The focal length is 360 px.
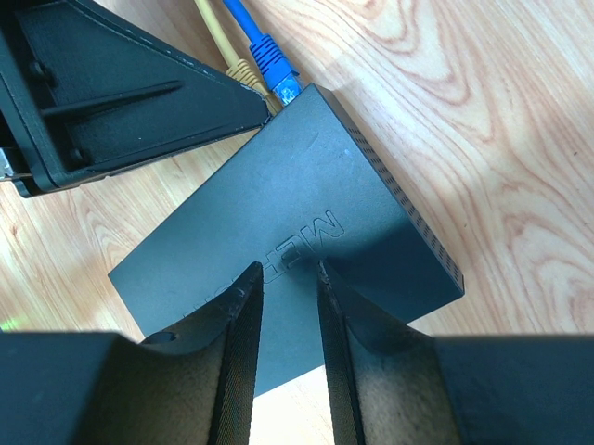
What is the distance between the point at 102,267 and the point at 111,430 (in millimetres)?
240

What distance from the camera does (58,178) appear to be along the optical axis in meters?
0.120

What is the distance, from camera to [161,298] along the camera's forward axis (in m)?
0.191

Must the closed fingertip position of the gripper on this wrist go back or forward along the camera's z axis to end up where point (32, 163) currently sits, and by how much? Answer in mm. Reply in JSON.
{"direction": "back", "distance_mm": 32}

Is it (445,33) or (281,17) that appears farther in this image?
(281,17)

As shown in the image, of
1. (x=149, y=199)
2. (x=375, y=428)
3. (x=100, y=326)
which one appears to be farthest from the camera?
(x=100, y=326)

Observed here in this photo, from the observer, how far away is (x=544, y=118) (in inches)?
5.16

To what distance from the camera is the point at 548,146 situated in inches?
5.20

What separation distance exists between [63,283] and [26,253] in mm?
44

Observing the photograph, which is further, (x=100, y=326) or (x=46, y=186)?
(x=100, y=326)

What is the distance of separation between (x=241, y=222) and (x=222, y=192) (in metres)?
0.016

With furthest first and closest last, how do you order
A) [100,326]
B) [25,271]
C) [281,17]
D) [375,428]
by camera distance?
[25,271] → [100,326] → [281,17] → [375,428]

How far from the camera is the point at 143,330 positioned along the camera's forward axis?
0.203 m

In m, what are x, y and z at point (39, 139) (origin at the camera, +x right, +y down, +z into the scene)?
(-0.083, -0.027, 0.116)

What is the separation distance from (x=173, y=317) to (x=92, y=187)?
108mm

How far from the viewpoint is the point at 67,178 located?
120mm

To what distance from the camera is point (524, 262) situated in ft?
0.466

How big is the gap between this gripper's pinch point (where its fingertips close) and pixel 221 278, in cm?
4.1

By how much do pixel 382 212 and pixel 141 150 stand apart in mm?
93

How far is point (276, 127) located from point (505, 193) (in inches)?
3.73

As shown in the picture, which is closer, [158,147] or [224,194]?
[158,147]

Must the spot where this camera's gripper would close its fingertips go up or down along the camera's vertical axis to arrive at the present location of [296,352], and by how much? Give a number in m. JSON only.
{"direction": "down", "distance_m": 0.040}

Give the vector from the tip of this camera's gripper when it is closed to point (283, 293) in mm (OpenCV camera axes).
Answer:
(-3, 12, 11)

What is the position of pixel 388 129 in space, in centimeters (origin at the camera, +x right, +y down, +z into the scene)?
(4.1, -3.9, 15.4)

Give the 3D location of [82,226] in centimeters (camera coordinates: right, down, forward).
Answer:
(-14.4, 0.4, 24.4)

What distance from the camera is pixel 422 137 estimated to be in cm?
14.9

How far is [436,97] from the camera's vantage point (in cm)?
14.4
